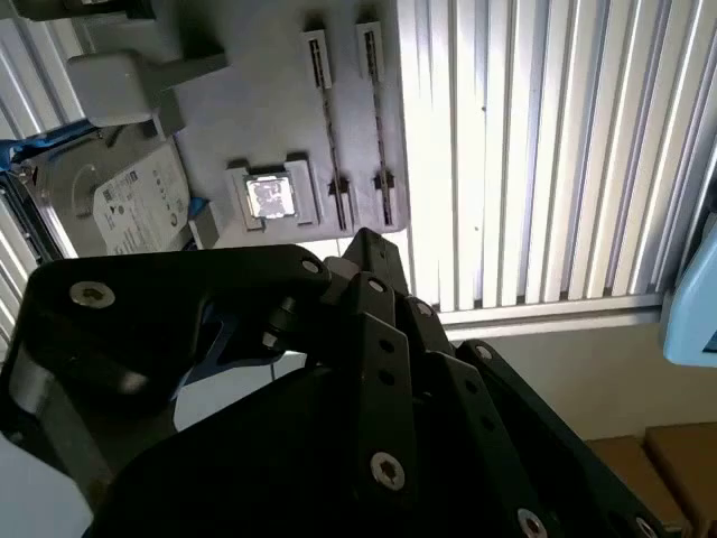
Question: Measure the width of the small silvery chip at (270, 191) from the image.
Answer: Close to 35 mm.

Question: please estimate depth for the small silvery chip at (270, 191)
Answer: It's roughly 343 mm from the lens.

